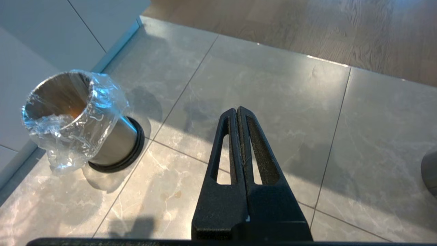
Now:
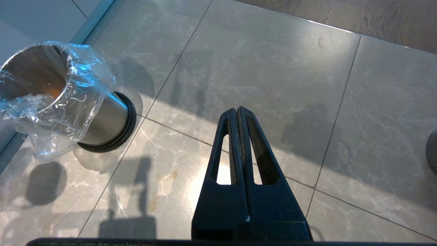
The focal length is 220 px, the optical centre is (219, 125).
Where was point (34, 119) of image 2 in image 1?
[56, 134]
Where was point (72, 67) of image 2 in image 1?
[93, 90]
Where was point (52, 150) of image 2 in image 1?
[68, 164]
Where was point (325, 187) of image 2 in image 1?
[325, 207]
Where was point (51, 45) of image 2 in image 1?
[76, 73]
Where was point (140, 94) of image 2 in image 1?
[149, 119]
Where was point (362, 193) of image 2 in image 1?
[362, 214]
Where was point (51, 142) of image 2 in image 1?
[68, 157]
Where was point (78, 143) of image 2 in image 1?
[88, 163]
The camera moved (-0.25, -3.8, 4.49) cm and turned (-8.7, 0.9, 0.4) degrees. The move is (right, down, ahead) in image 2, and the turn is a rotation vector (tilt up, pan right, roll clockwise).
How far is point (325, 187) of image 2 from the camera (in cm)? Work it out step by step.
In image 1: (325, 207)
Lens distortion: small
Corrected for the turn = (325, 207) rotated by (8.7, -0.9, -0.4) degrees = (317, 170)
Disparity in y = 170 - 187 = -17 px
Pixels from centre = 170 - 125 = 45 px
Depth = (focal length * move down - pixels from centre * move ahead) / disparity = (220 * (-3.8) - 45 * 4.49) / (-17) = (-836 - 202.05) / (-17) = -1038.05 / (-17) = 61.1 cm
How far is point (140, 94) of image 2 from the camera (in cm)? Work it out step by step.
In image 1: (149, 119)
Lens distortion: small
Corrected for the turn = (149, 119) rotated by (8.7, -0.9, -0.4) degrees = (144, 86)
Disparity in y = 86 - 94 = -8 px, too small to triangulate
Estimated depth ~ 75.0 cm
